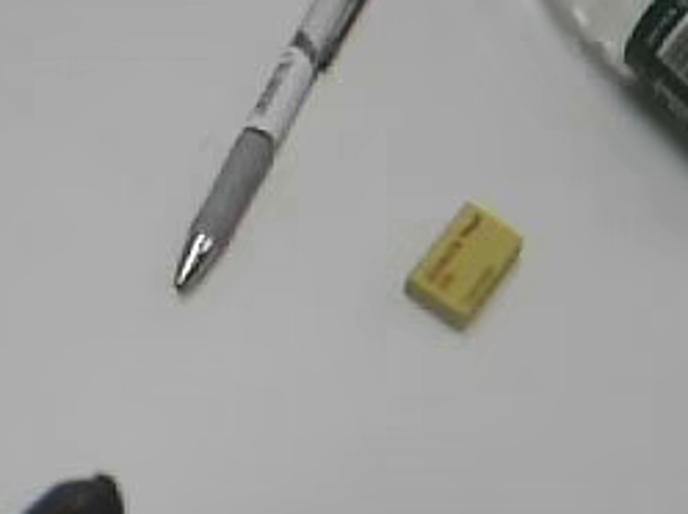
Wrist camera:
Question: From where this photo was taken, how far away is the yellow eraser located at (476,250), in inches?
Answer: Roughly 15.6 in.

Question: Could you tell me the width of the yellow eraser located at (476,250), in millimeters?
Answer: Around 22 mm across.

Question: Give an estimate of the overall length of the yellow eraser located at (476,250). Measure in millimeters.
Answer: 34 mm, roughly.

